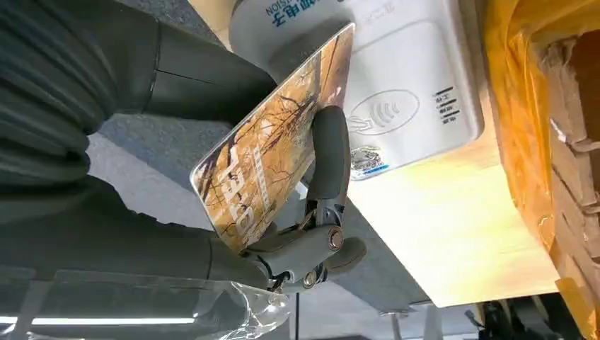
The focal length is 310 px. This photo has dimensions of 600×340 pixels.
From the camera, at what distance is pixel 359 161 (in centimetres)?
18.6

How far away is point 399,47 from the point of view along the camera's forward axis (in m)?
0.137

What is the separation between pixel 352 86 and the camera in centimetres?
15.1

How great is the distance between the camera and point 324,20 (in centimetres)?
13.3

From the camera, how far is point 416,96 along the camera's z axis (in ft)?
0.501

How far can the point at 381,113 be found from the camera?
0.524 ft

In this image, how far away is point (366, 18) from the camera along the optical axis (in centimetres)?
13.0

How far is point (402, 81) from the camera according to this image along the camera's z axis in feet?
0.485
